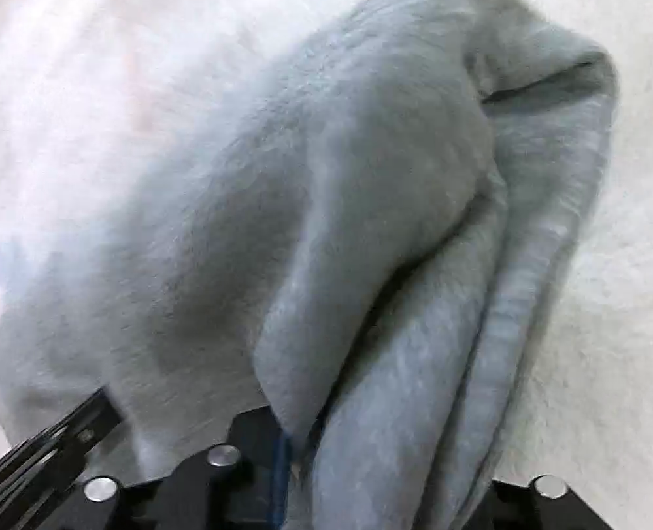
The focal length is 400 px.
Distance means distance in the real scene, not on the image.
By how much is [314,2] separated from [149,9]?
0.376 ft

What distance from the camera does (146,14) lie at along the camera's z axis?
0.195m

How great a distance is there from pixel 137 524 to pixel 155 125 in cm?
19.0

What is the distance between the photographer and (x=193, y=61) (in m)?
0.182

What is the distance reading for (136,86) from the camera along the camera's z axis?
0.201m

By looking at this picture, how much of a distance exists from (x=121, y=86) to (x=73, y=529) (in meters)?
0.234

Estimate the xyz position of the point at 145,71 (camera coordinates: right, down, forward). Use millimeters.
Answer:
(-102, -112, 198)

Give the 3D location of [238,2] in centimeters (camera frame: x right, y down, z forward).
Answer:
(-4.3, -13.1, 16.8)

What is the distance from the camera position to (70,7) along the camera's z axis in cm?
23.0

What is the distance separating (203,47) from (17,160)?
223 millimetres

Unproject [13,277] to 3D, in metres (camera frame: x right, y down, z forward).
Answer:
(-0.276, 0.007, 0.281)

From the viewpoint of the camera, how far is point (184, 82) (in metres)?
0.185

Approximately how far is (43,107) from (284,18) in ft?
0.732

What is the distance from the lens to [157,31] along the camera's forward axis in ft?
0.628

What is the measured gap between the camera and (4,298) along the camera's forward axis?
0.970ft

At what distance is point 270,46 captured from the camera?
0.163m

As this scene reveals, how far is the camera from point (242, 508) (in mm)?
69
